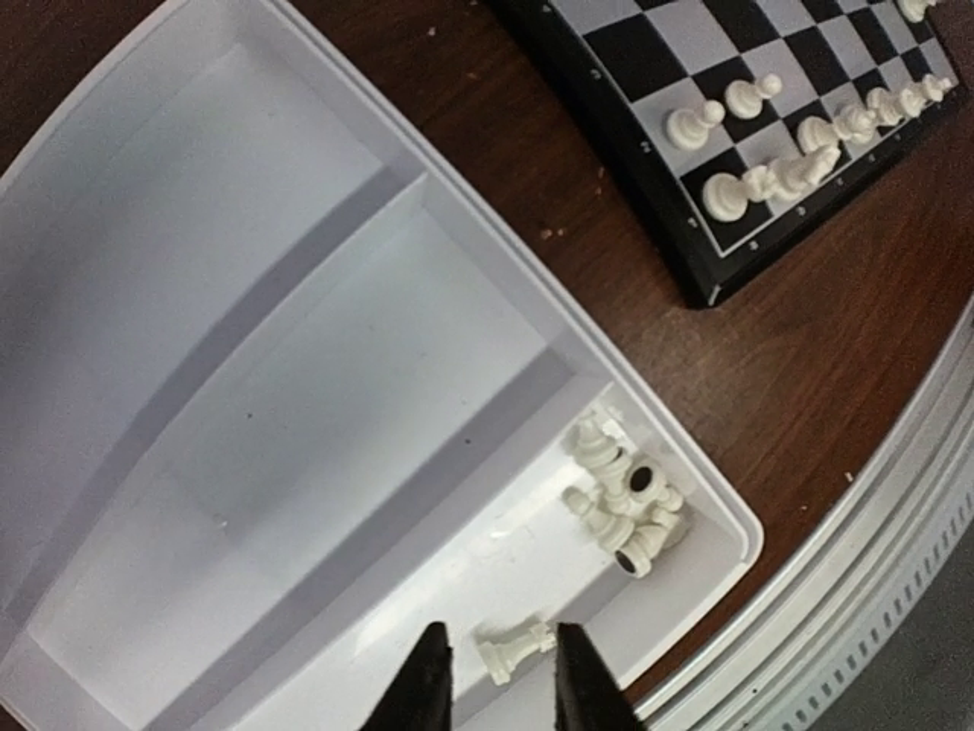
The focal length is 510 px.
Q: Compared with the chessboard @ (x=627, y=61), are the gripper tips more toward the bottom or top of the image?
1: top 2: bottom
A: 2
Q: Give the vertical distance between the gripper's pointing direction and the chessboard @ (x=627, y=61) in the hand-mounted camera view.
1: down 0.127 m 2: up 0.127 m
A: 2
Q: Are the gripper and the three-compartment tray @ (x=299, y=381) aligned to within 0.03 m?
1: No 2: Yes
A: 1
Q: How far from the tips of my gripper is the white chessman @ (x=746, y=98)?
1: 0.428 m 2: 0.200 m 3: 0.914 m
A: 2
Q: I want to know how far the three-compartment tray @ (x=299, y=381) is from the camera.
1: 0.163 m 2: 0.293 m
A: 1
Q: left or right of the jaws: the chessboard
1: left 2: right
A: 2
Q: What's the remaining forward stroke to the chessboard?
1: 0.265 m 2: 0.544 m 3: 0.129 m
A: 3
